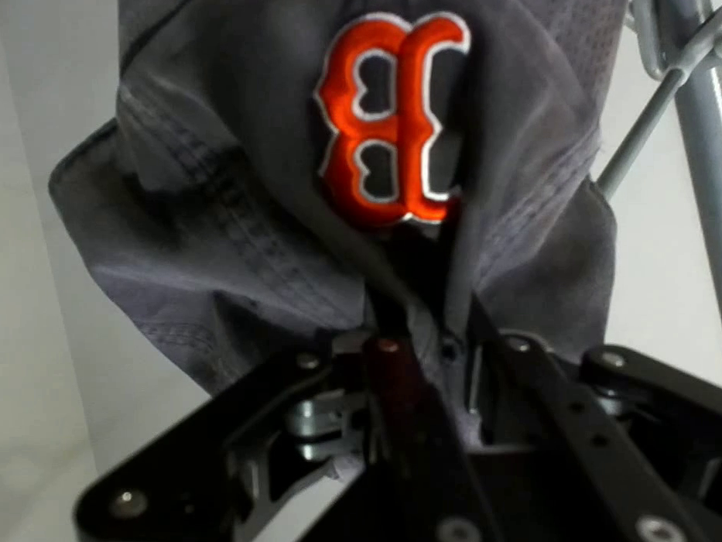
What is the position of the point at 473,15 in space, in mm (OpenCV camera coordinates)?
(25, -56, 127)

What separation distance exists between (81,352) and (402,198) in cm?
131.1

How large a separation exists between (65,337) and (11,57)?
0.65 meters

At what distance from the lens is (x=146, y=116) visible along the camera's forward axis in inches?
5.75

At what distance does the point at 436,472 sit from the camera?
81 mm

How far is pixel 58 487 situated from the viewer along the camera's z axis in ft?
3.97

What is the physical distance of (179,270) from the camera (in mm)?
153

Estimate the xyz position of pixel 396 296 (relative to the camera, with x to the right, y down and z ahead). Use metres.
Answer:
(0.008, 0.006, 0.133)

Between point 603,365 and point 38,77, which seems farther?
point 38,77

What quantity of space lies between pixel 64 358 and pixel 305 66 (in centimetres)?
134.1

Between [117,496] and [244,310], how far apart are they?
8.2cm

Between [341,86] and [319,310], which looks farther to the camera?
[319,310]

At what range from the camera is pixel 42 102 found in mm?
1208

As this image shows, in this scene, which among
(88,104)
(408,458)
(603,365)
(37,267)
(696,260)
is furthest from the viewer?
(37,267)

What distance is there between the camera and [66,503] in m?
1.22

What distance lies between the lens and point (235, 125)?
137 millimetres

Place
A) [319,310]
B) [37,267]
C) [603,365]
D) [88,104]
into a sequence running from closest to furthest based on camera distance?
1. [603,365]
2. [319,310]
3. [88,104]
4. [37,267]

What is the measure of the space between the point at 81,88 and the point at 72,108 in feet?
0.17

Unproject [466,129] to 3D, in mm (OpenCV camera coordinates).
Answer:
(24, -33, 133)

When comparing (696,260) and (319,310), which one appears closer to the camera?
(319,310)

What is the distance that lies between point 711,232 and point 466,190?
46.2 cm

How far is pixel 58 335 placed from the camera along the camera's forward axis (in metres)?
1.26

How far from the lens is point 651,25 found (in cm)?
48.7
